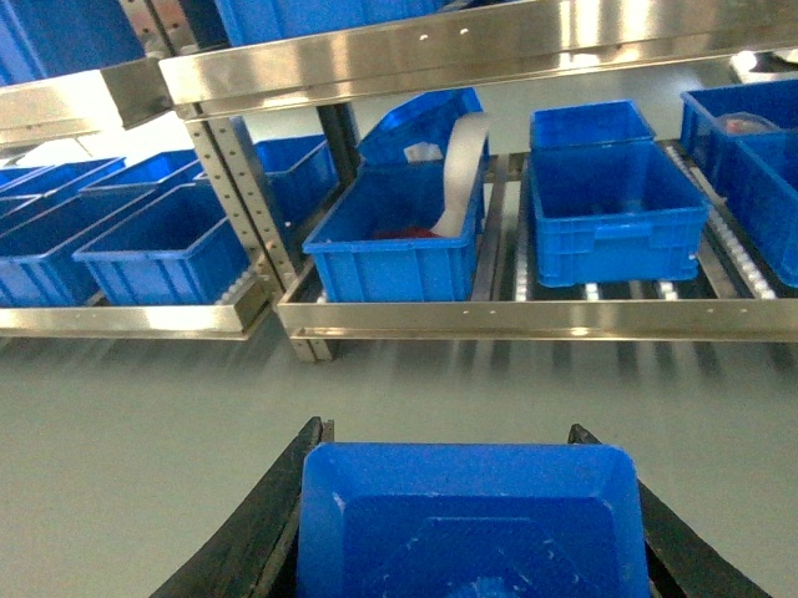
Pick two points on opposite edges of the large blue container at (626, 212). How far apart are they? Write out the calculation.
Actual span ≈ 32.2 cm
Edge pixels: (534, 218), (707, 208)
Span in the image = sqrt((707 - 534)^2 + (218 - 208)^2) = 173 px
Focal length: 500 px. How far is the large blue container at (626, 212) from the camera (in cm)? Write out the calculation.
Distance from the camera = focal length * actual span / span in the image = 500 * 32.2 / 173 = 93.1 cm
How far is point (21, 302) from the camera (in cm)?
145.8
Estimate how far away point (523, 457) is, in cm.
6.8
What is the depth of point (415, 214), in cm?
150.9
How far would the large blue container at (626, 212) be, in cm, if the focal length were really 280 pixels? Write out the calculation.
Distance from the camera = focal length * actual span / span in the image = 280 * 32.2 / 173 = 52.1 cm
